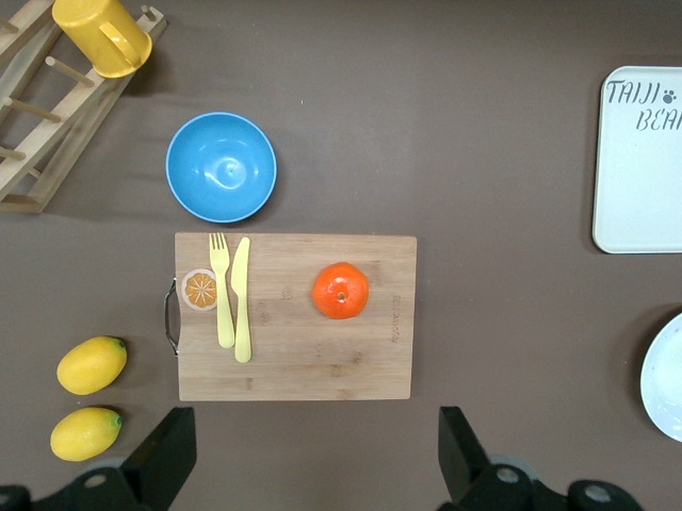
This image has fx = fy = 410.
Ignore everything else; how wide is the orange at [339, 293]? No need to be exact. -> About 71 millimeters.
How far off is the round white shallow plate at [662, 369] from whoever took this picture? No need to be exact. -> Roughly 621 millimeters from the viewpoint.
What distance is the cutting board at [311, 357] from the camera at? No need to be exact. -> Depth: 581 millimeters.
What's the depth to the orange at [339, 293]? No need to be exact. -> Depth: 517 millimeters.
